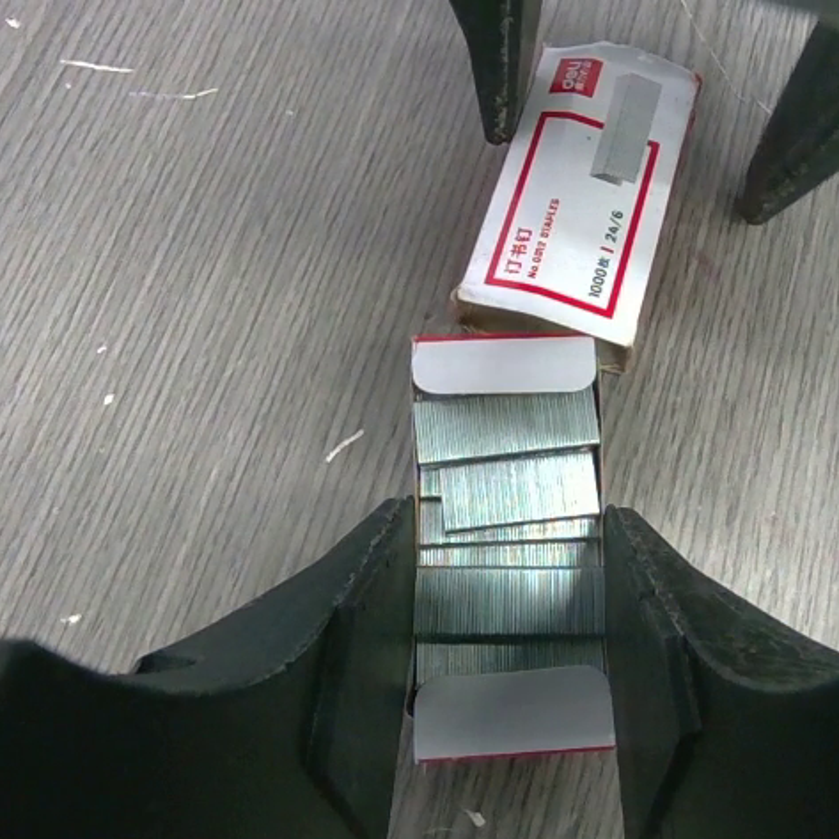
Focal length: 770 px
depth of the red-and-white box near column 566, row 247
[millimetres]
153
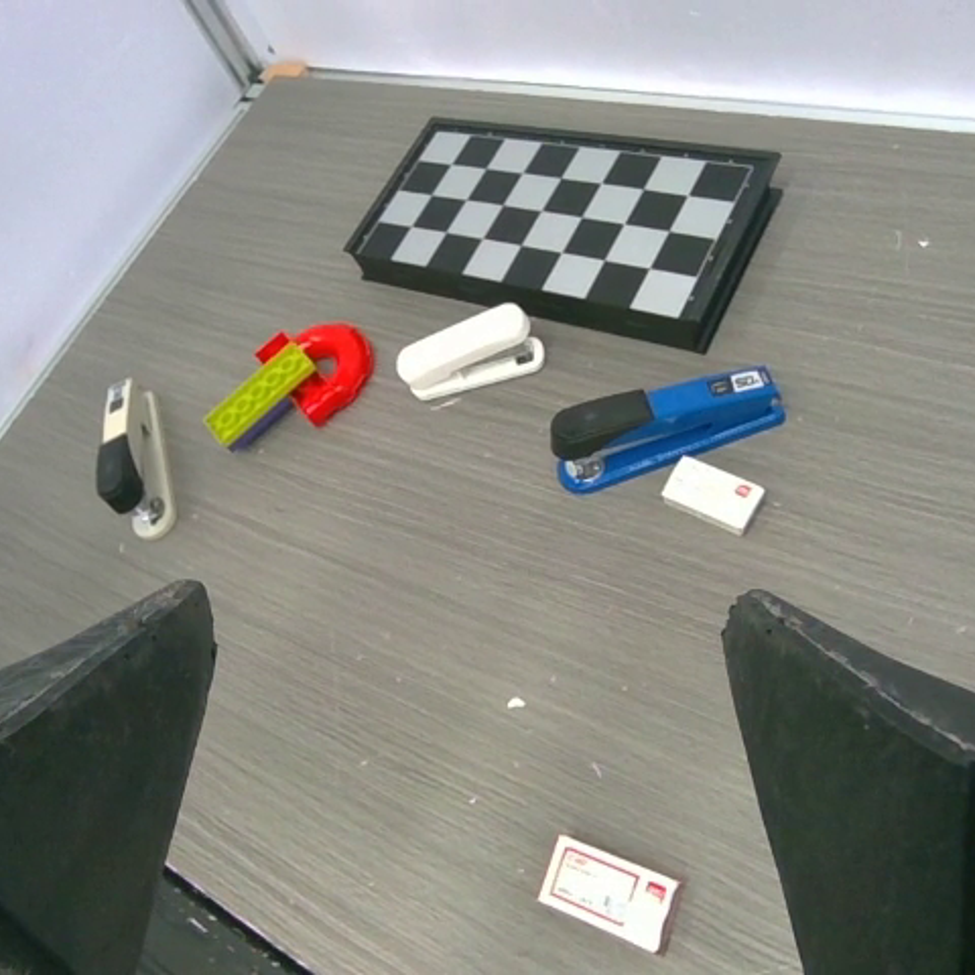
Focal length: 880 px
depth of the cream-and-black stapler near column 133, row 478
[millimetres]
679
